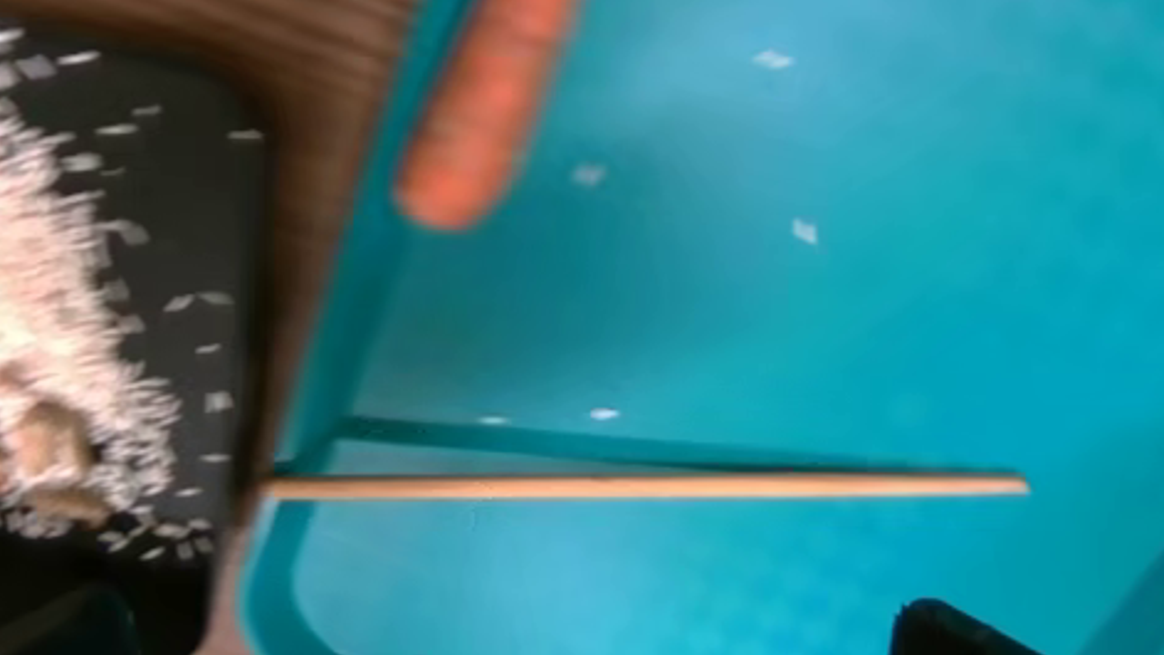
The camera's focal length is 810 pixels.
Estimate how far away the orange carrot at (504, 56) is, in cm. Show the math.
Actual size ≈ 2.3 cm
Edge pixels: (461, 38), (549, 76)
Size in pixels = √((549 − 461)² + (76 − 38)²) = 96 px
Depth = focal length × actual size ÷ size in pixels = 810 × 2.3 ÷ 96 = 19.4 cm
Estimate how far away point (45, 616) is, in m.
0.081
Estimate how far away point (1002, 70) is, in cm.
21.3
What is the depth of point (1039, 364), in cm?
24.3
